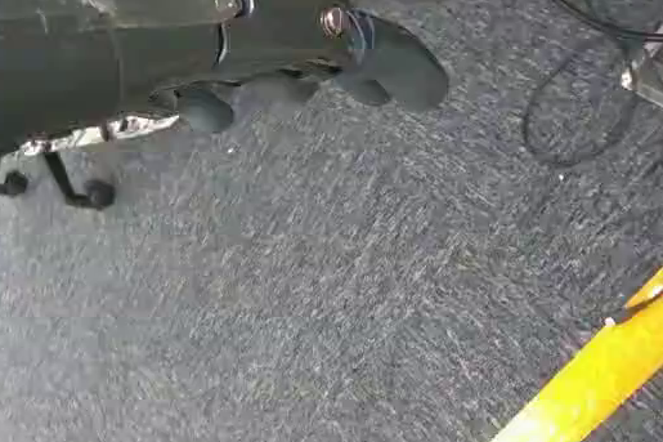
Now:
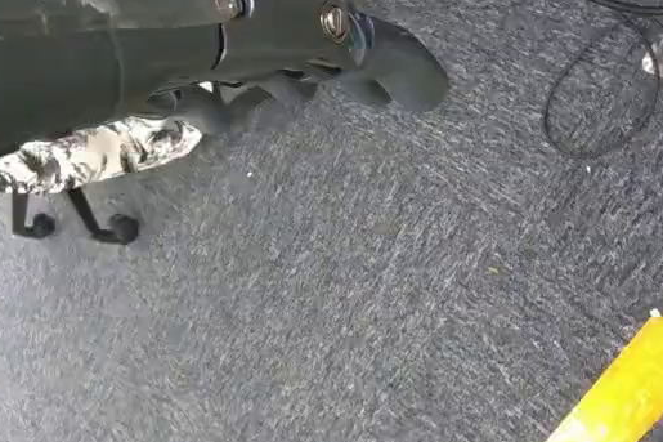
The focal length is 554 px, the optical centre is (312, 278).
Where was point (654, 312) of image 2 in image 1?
[609, 320]
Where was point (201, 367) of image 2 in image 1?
[170, 339]
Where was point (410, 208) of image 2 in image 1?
[387, 199]
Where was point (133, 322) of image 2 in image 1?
[104, 289]
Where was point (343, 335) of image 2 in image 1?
[312, 318]
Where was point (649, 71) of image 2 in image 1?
[627, 87]
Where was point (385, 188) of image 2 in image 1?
[364, 177]
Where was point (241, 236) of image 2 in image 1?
[218, 212]
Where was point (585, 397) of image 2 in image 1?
[537, 395]
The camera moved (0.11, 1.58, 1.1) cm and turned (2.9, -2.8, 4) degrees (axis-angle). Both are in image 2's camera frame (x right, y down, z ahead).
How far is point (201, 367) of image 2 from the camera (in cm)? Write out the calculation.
Same point in image 1: (170, 339)
Lens distortion: small
With the camera's turn undone = (170, 339) rotated by (-2.9, 2.8, -4) degrees = (203, 376)
Parallax in y = 376 − 367 = 9 px, too small to triangulate
Depth ≈ 97.1 cm
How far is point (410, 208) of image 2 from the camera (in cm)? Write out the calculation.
Same point in image 1: (387, 199)
Lens distortion: small
With the camera's turn undone = (387, 199) rotated by (-2.9, 2.8, -4) degrees = (409, 221)
Parallax in y = 221 − 208 = 13 px
Pixels from centre = 221 − 278 = -57 px
Depth = (focal length × move down − pixels from centre × move ahead) ÷ parallax = (554 × 1.58 − (-57) × 1.1) ÷ 13 = (875.32 − (-62.7)) ÷ 13 = 938.02 ÷ 13 = 72.2 cm
